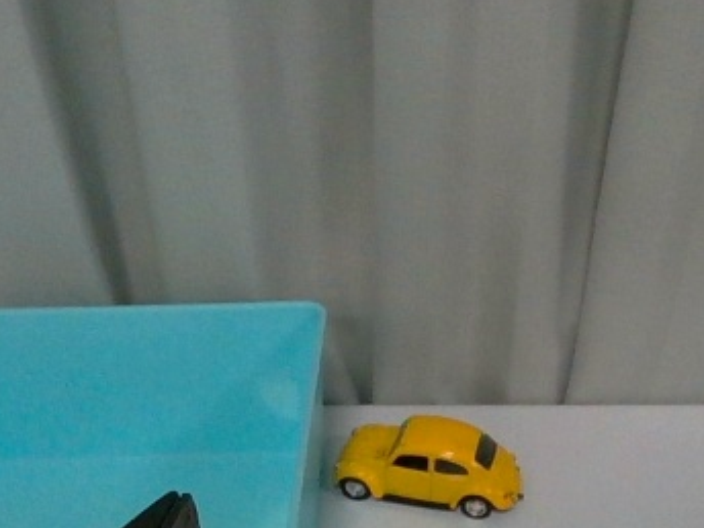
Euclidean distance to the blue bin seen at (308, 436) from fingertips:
270 mm
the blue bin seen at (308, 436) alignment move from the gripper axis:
67 mm to the left, 154 mm down
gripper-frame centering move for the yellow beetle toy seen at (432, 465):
13 mm to the left, 217 mm down
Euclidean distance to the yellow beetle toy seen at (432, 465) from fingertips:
346 mm
